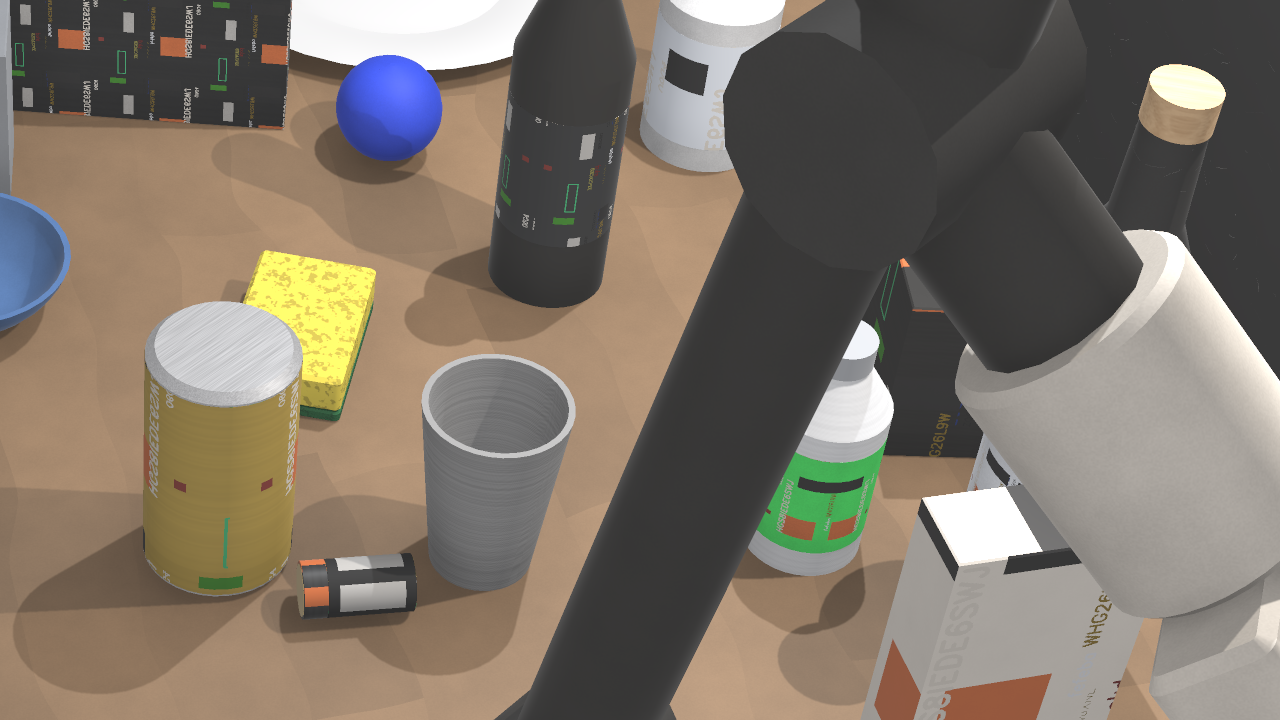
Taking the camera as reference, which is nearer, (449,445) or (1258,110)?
(449,445)

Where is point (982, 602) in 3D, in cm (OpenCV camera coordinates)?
(13.1, 9.3, 101.1)

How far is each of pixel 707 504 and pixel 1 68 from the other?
1.978 ft

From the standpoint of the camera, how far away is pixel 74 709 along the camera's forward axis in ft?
3.64

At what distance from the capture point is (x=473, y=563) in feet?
3.87

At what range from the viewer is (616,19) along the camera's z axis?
1256mm

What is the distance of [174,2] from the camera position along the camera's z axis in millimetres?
1374

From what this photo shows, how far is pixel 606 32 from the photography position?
125.3 centimetres

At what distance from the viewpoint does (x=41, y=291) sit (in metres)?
1.29

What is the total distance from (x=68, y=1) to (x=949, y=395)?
19.66 inches

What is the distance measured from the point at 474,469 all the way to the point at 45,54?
41.1 cm

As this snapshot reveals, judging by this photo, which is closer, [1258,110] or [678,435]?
[678,435]

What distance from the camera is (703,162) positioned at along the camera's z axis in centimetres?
144.8

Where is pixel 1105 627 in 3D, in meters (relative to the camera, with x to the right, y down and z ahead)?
(0.185, 0.106, 1.047)

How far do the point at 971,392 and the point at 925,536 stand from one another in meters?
0.35

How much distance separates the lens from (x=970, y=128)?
62.0 centimetres

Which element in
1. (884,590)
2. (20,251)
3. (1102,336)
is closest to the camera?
(1102,336)
